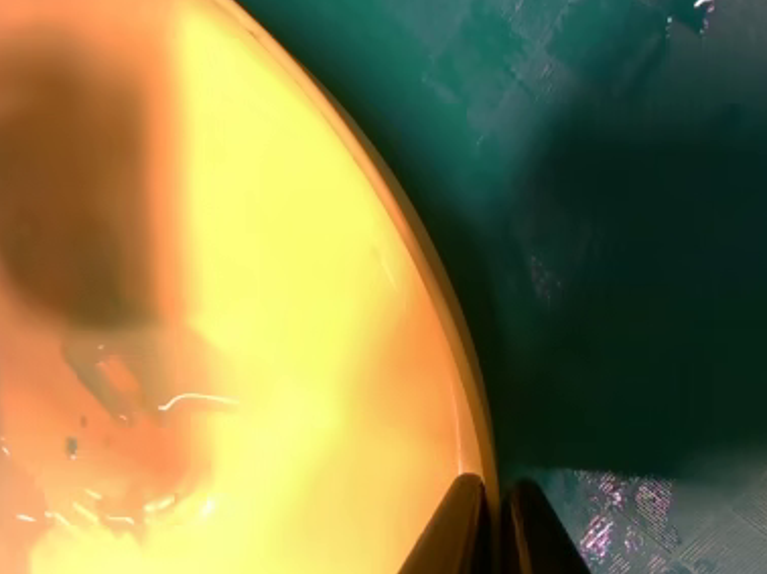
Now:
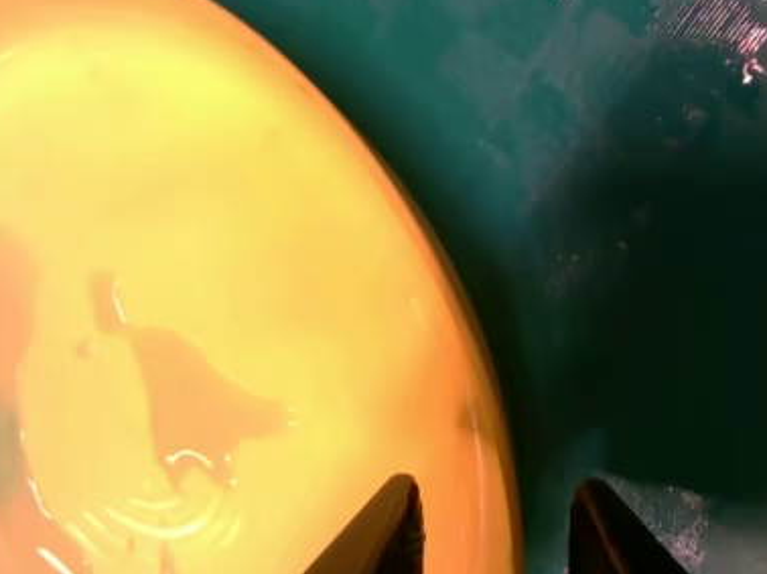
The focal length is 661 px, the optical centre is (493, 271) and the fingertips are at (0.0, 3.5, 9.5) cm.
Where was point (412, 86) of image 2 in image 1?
[352, 20]
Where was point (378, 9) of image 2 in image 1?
out of view
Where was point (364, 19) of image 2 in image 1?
out of view
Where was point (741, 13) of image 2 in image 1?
out of view
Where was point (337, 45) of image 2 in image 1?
out of view
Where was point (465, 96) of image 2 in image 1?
[406, 29]
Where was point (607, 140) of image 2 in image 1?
[554, 67]
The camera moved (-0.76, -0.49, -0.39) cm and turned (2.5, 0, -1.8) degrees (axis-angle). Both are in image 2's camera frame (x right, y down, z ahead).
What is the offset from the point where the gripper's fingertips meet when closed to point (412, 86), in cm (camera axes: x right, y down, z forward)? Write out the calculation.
Same point in image 1: (352, 20)
Lens distortion: small
With the camera's turn undone = (352, 20) rotated by (-2.5, 0, 1.8) degrees = (362, 48)
Parallax in x = 362 - 412 = -50 px
Pixels from centre = 362 - 493 = -131 px
Depth = (focal length * move right - pixels from centre * move ahead) / parallax = (661 * (-0.76) - (-131) * (-0.39)) / (-50) = (-502.36 - 51.09) / (-50) = -553.45 / (-50) = 11.1 cm
Right of the camera = (x - centre x) * depth / focal length = (412 - 493) * 11.1 / 661 = -1.4 cm
Down from the camera = (y - centre y) * depth / focal length = (86 - 271) * 11.1 / 661 = -3.1 cm
Offset = (right, down, depth) - fingertips = (-1.4, -3.1, 11.1) - (0.0, 3.5, 9.5) = (-1.4, -6.6, 1.6) cm
Between the fingers? no
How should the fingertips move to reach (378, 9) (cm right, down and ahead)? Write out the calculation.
Same point in image 1: out of view, so can't triangulate
Depth by eye ≈ 10.7 cm
Right of the camera = (x - centre x) * depth / focal length = (378 - 493) * 10.7 / 661 = -1.9 cm
Down from the camera = (y - centre y) * depth / focal length = (9 - 271) * 10.7 / 661 = -4.2 cm
Offset = (right, down, depth) - fingertips = (-1.9, -4.2, 10.7) - (0.0, 3.5, 9.5) = (-1.9, -7.7, 1.2) cm
Between the fingers? no
